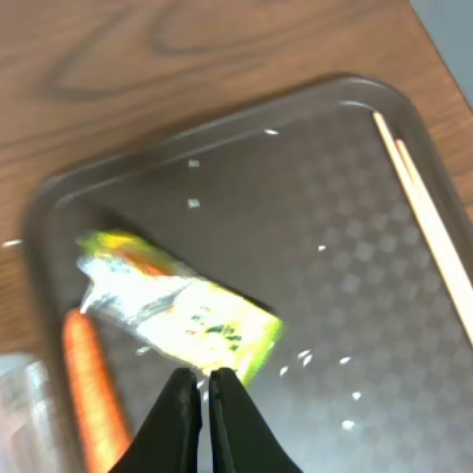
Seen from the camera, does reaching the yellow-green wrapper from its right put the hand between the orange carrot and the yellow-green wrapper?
no
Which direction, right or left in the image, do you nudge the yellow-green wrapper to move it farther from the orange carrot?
right
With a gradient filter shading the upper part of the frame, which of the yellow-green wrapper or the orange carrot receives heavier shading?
the yellow-green wrapper
